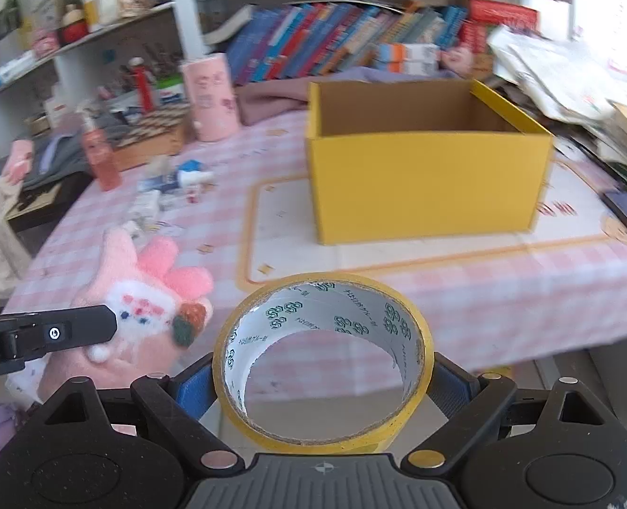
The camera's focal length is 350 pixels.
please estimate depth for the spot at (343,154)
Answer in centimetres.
29.2
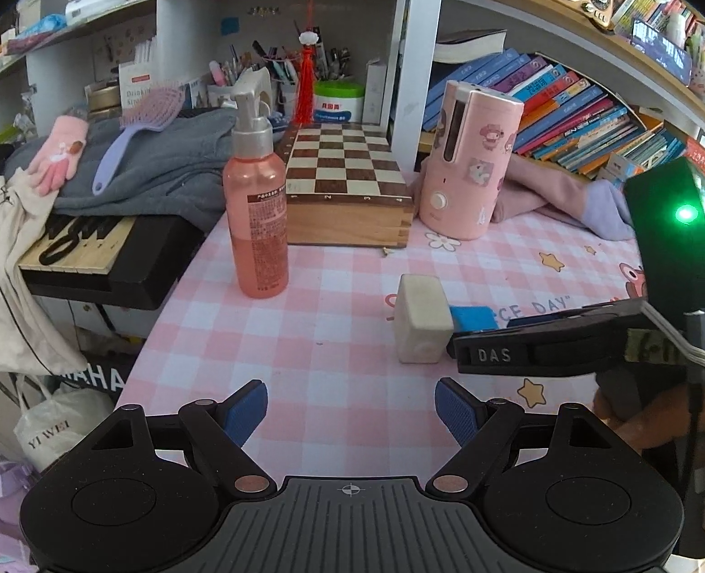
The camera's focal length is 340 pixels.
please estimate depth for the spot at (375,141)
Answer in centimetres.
43.1
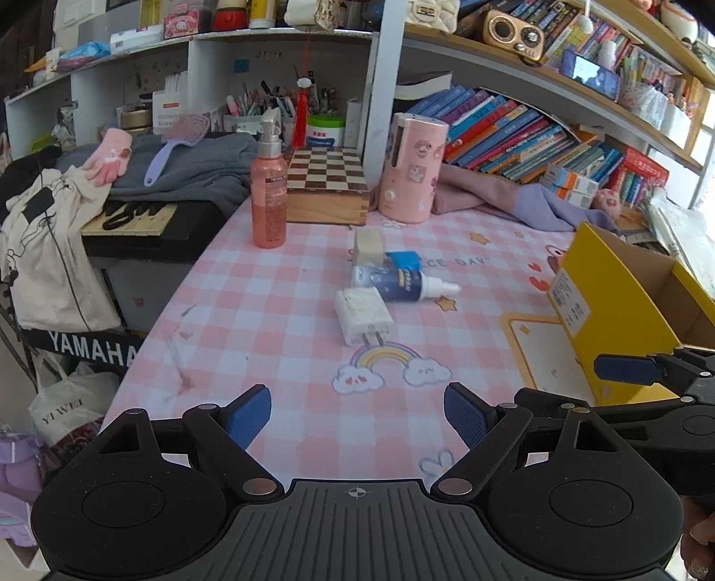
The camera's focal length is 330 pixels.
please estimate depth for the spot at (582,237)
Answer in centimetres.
33.2
